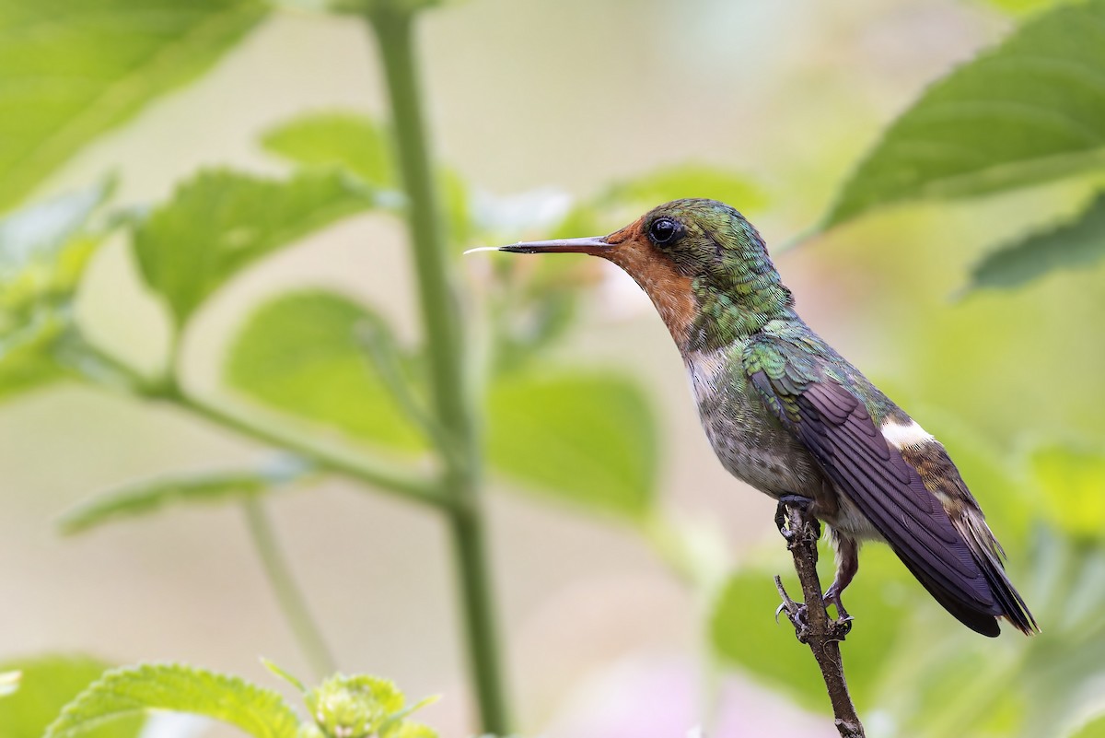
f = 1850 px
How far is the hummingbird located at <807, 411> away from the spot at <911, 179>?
3.6 in
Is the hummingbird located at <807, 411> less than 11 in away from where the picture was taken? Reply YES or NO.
YES
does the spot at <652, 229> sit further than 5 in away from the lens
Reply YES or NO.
YES
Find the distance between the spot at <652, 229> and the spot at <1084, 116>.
3.9 in
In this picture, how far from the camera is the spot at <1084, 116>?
10.7 in
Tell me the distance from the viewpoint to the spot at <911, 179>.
10.7 in
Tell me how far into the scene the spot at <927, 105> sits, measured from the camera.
10.3 in
